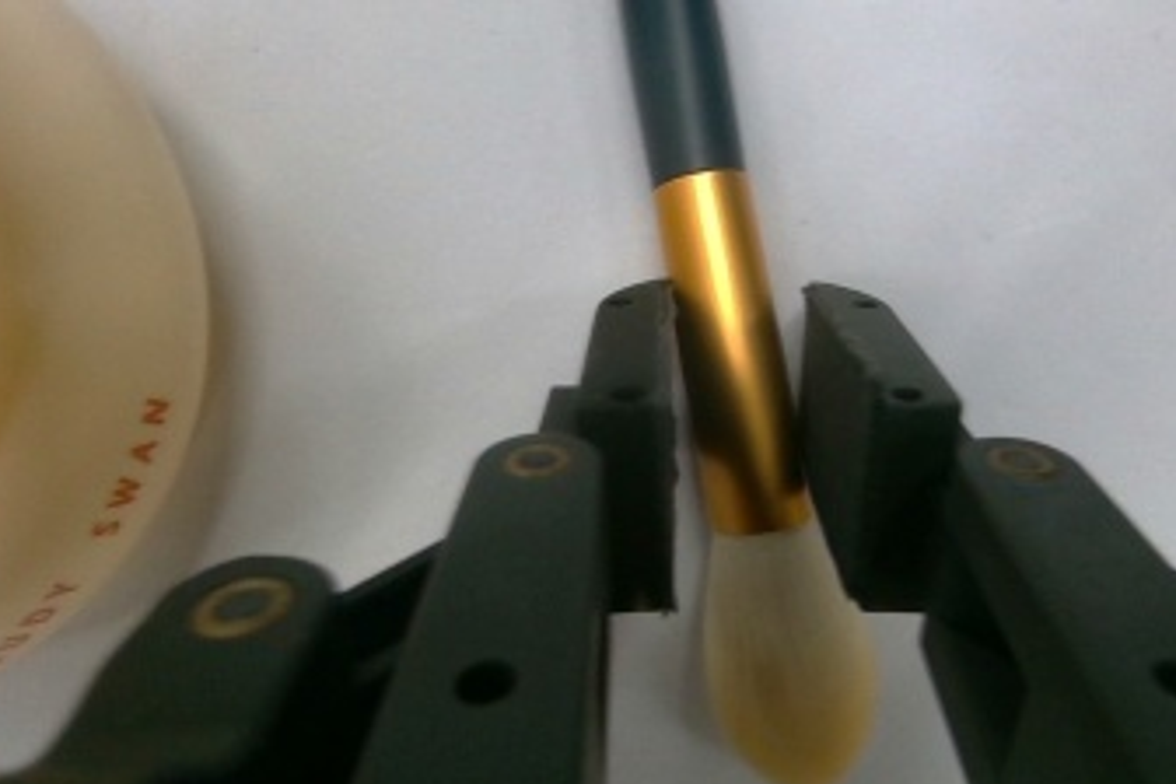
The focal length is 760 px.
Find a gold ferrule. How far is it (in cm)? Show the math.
Location: (757, 502)
Opposite edges: (698, 173), (762, 531)
Apparent size = √((762 − 698)² + (531 − 173)²) = 364 px
Real size ≈ 4.5 cm
Depth = focal length × real size / apparent size = 760 × 4.5 / 364 = 9.4 cm
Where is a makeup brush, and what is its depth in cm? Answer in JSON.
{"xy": [789, 649], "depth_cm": 9.7}
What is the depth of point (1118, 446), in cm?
11.2
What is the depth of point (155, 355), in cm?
8.7
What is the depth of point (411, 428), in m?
0.108
